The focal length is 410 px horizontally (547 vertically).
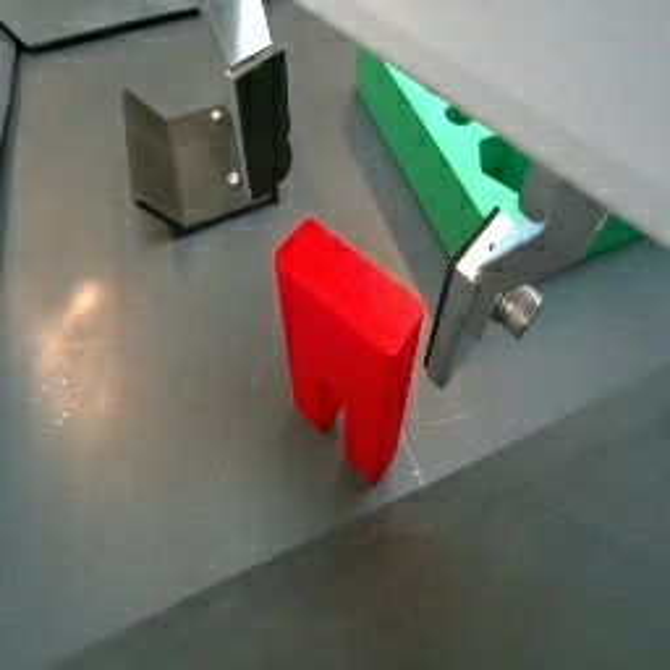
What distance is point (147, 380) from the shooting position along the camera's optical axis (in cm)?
26.8

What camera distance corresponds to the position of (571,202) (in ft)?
0.281

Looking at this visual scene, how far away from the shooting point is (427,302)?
0.952 ft

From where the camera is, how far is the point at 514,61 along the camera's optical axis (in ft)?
0.205

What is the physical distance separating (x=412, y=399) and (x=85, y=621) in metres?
0.200

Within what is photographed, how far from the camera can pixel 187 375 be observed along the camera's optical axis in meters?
0.269

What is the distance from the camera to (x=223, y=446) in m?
0.246

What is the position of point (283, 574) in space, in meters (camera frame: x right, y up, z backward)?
(-0.021, -0.085, -0.192)

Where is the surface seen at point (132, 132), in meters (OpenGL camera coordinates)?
(-0.159, 0.124, -0.331)

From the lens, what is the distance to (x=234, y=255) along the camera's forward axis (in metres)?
0.316

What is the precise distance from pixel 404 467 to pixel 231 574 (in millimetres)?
105

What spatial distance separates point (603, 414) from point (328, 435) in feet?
0.512

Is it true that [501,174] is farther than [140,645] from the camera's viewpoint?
Yes

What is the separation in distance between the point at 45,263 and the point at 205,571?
0.233 m

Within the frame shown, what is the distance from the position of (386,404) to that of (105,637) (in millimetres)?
166

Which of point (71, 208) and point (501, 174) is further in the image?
point (71, 208)

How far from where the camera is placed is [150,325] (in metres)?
0.288

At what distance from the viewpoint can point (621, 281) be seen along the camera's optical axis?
11.52 inches

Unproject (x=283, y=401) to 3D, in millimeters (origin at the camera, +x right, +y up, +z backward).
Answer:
(-27, -32, -258)

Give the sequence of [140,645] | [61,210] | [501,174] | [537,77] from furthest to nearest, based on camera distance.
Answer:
[61,210]
[501,174]
[140,645]
[537,77]

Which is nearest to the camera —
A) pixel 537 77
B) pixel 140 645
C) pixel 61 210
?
pixel 537 77

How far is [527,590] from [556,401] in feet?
0.452

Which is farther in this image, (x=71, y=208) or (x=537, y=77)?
(x=71, y=208)
